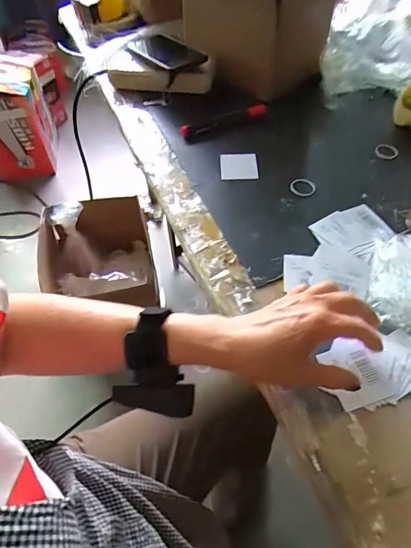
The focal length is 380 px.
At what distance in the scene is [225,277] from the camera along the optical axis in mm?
432

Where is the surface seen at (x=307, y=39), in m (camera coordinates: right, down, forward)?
(0.164, -0.377, 0.616)

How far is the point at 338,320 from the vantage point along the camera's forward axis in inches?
11.98

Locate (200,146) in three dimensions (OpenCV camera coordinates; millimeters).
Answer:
(-8, -195, 586)

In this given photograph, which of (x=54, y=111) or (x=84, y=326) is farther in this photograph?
(x=54, y=111)

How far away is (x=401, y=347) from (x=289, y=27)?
1.615ft

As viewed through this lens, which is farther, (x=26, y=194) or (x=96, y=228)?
(x=26, y=194)

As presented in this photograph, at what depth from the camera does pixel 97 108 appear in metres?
0.777

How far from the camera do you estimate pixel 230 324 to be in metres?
0.321

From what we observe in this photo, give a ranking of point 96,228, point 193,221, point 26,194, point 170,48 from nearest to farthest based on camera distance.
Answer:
point 193,221, point 170,48, point 96,228, point 26,194

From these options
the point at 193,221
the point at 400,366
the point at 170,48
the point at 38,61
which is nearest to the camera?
the point at 400,366

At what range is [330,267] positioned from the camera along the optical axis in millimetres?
428

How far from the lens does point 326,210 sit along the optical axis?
19.21 inches

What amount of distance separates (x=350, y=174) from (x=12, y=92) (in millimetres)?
1448

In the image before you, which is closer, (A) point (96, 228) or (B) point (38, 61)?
(A) point (96, 228)

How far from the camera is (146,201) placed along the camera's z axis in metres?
1.616

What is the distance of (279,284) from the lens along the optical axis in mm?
422

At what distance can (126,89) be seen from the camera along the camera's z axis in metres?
0.709

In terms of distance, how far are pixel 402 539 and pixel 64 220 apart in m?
0.946

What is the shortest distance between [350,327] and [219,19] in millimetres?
746

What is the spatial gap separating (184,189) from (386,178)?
0.279 m

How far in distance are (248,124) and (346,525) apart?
1.877ft

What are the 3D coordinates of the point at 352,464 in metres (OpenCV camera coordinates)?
(0.119, 0.154, 0.310)
